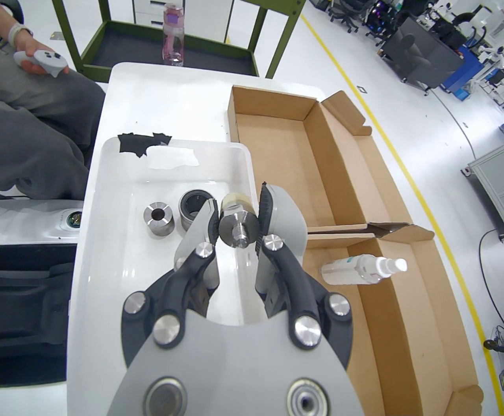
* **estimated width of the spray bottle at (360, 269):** 0.042 m.
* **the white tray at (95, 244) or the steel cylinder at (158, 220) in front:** The white tray.
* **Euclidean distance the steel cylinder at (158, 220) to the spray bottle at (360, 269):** 0.295 m.
